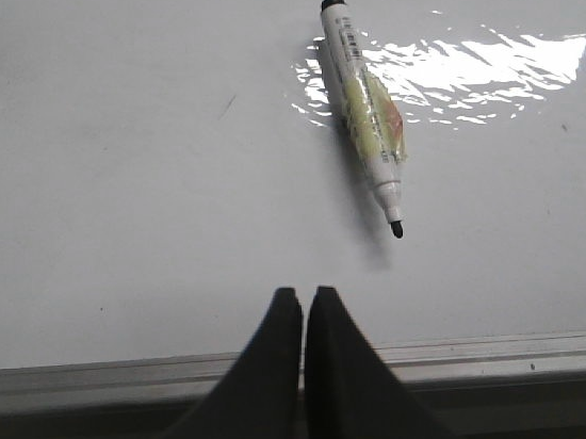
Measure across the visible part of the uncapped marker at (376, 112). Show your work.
Physical size: about 2.8 cm
Edges: (345, 126), (395, 104)
Apparent size = sqrt((395 - 345)^2 + (126 - 104)^2) = 55 px
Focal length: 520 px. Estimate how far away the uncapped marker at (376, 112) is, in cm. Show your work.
Distance = focal length * physical size / apparent size = 520 * 2.8 / 55 = 26.5 cm
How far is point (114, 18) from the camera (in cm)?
29.5
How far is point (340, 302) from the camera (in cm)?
10.3
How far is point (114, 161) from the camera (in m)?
0.27
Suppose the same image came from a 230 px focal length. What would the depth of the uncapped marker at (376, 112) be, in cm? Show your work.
Distance = focal length * physical size / apparent size = 230 * 2.8 / 55 = 11.7 cm
